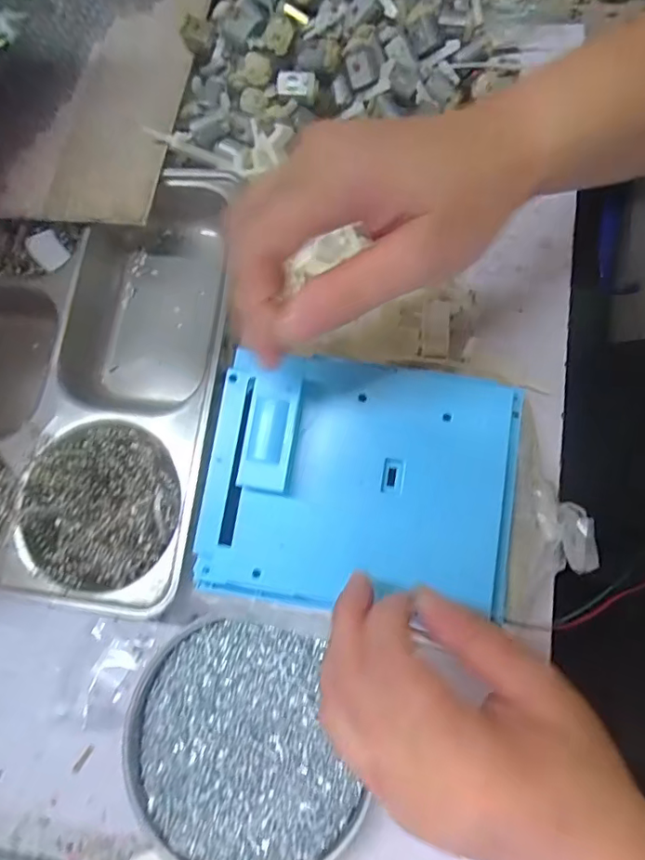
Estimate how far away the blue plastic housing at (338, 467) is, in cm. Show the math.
Edge pixels: (207, 469), (513, 509)
True size ≈ 15.4 cm
Size in the image = √((513 - 207)² + (509 - 469)²) = 309 px
Focal length ≈ 540 px
Distance from the camera = focal length × true size / size in the image = 540 × 15.4 / 309 = 26.9 cm
